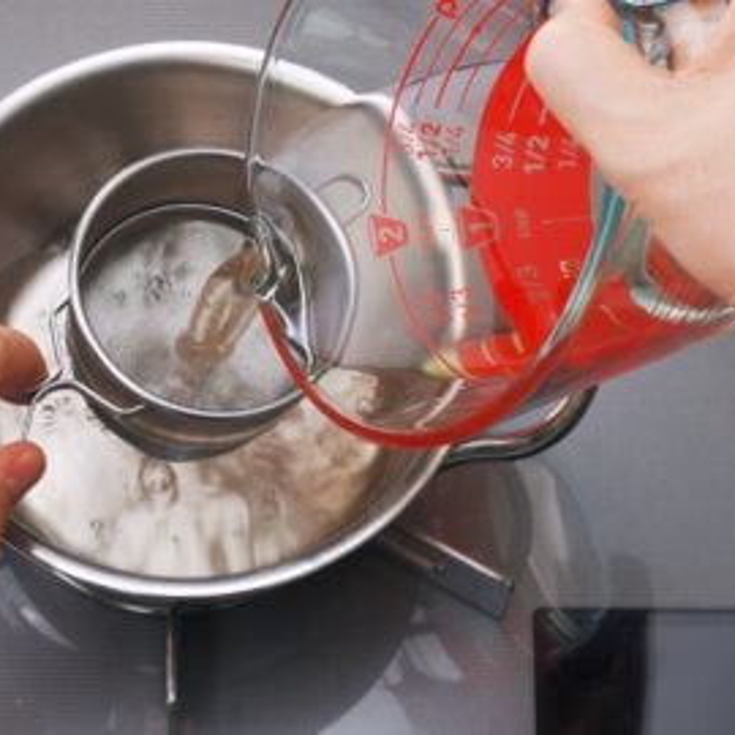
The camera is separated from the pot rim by 649mm.
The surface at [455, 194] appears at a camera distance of 674mm.
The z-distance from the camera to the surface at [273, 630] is 750mm.
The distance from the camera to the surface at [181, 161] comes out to 741mm.
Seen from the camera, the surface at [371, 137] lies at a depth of 684mm.
